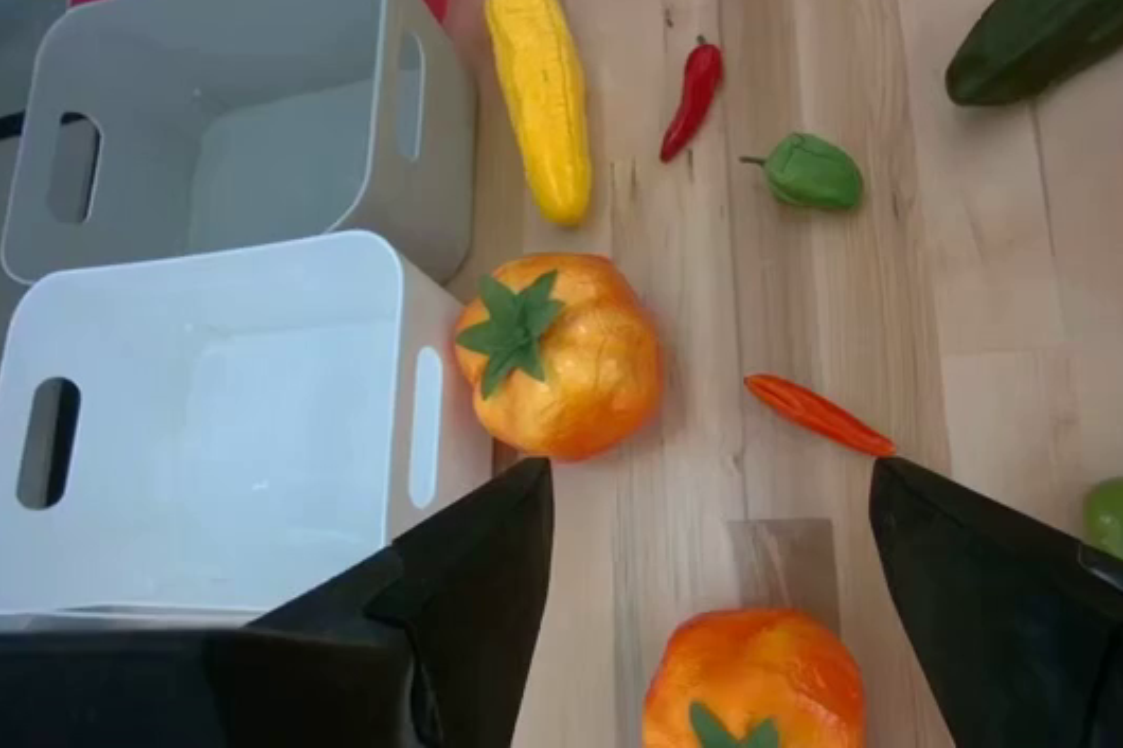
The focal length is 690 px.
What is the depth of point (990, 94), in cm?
25.0
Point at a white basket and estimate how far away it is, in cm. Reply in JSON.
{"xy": [276, 102], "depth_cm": 38.2}
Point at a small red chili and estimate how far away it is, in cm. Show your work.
Pixel: (706, 58)
Edge pixels: (679, 151), (711, 46)
Span in the image = sqrt((711 - 679)^2 + (151 - 46)^2) = 110 px
Physical span ≈ 4.8 cm
Distance = focal length * physical span / span in the image = 690 * 4.8 / 110 = 30.1 cm
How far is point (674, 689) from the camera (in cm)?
20.8
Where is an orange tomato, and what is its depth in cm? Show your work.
Pixel: (757, 662)
Edge pixels: (653, 679), (859, 679)
Span in the image = 859 - 653 = 206 px
Physical span ≈ 6.3 cm
Distance = focal length * physical span / span in the image = 690 * 6.3 / 206 = 21.1 cm
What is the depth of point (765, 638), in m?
0.210
